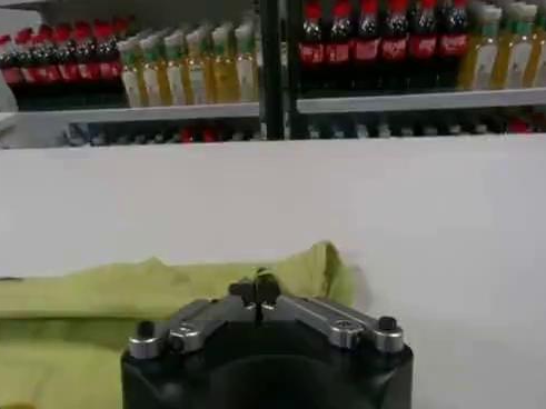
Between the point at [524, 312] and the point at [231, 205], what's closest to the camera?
the point at [524, 312]
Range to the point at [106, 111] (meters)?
1.134 m
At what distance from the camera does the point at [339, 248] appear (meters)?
0.360 m
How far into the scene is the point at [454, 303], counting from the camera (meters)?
0.292 m
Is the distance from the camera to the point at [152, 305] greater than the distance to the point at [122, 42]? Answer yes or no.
no
